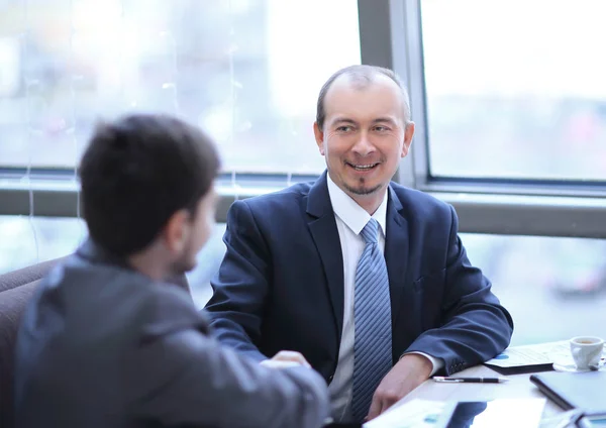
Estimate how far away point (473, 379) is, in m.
2.564
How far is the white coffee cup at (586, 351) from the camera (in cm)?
254.9
